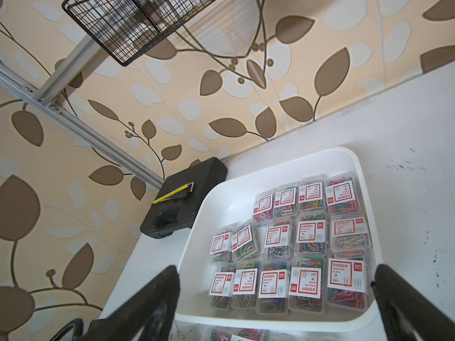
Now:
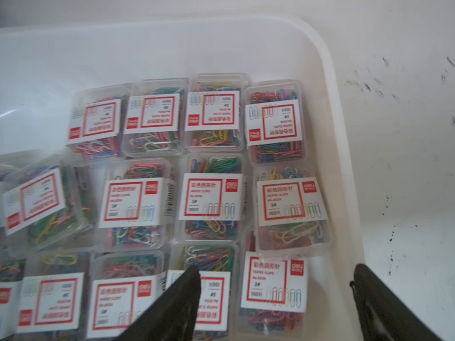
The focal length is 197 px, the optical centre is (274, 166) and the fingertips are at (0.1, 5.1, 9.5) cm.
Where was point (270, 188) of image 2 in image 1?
[338, 223]
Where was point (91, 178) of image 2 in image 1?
[260, 230]
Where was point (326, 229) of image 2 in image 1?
[367, 238]
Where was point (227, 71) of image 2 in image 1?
[316, 174]
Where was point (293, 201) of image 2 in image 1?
[349, 226]
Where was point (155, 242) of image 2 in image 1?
[286, 255]
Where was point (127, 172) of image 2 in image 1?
[274, 225]
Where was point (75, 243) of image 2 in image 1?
[253, 257]
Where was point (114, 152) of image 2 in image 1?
[269, 217]
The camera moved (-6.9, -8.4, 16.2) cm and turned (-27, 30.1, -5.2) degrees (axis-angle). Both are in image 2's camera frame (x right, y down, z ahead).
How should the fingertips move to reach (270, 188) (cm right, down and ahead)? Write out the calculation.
Same point in image 1: (338, 223)
Lens distortion: small
With the camera's turn undone = (338, 223) rotated by (27, -30.1, 5.2) degrees = (229, 126)
Parallax in y = 126 - 188 = -62 px
Pixels from centre = 126 - 166 = -40 px
Depth = (focal length * move down - pixels from centre * move ahead) / parallax = (197 * (-8.4) - (-40) * 16.2) / (-62) = (-1654.8 - (-648)) / (-62) = -1006.8 / (-62) = 16.2 cm
Right of the camera = (x - centre x) * depth / focal length = (270 - 274) * 16.2 / 197 = -0.3 cm
Down from the camera = (y - centre y) * depth / focal length = (188 - 166) * 16.2 / 197 = 1.8 cm
Offset = (right, down, depth) - fingertips = (-0.3, 1.8, 16.2) - (0.1, 5.1, 9.5) = (-0.4, -3.3, 6.7) cm
Would the fingertips close on that exact spot? no
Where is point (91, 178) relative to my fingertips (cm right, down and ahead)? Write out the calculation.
Same point in image 1: (260, 230)
Lens distortion: small, but non-square pixels can throw off triangulation
Depth: about 18.7 cm
Right of the camera = (x - centre x) * depth / focal length = (91 - 274) * 18.7 / 197 = -17.4 cm
Down from the camera = (y - centre y) * depth / focal length = (178 - 166) * 18.7 / 197 = 1.1 cm
Offset = (right, down, depth) - fingertips = (-17.4, 1.1, 18.7) - (0.1, 5.1, 9.5) = (-17.5, -4.0, 9.2) cm
Would the fingertips close on that exact spot? no
